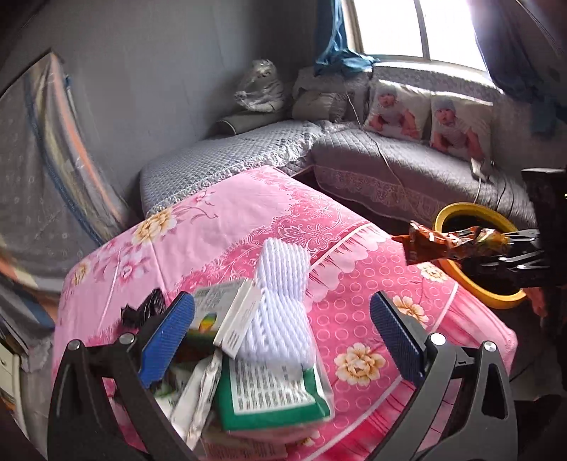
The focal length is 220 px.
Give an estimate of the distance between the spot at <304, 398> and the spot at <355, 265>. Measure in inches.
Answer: Approximately 7.5 in
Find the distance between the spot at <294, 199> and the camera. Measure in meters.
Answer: Approximately 0.433 m
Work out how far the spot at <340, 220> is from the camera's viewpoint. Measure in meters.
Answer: Approximately 0.365 m
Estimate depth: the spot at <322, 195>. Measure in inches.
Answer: Approximately 17.7 in
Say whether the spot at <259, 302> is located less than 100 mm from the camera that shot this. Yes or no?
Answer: No
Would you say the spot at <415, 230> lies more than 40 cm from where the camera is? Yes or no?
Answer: No
